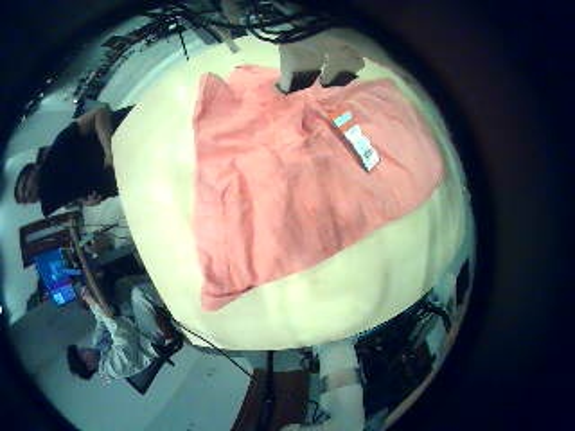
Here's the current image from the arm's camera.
[request] The point at (236,306) vs the point at (336,304): how much deeper into the scene is the first?
[reply] 6.9 cm
[request] how far away is the point at (283,324) from the camera in this shot
[reply] 23.9 cm
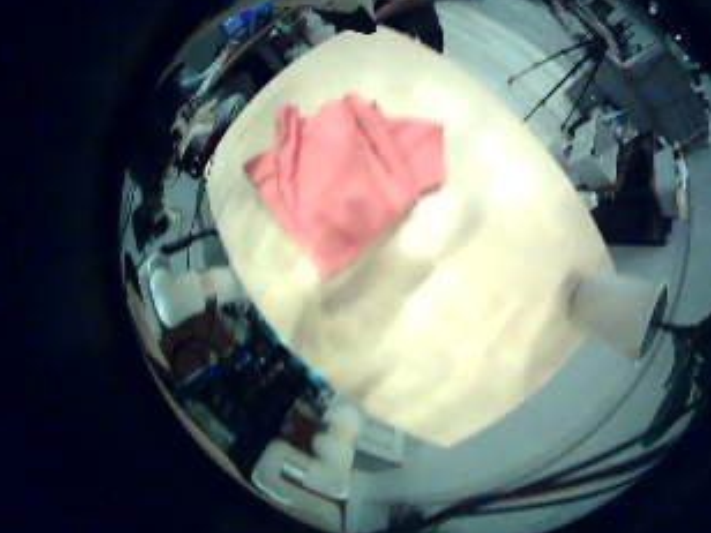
[request] how far away is the point at (541,125) from the camera in this shot
[reply] 46.6 cm
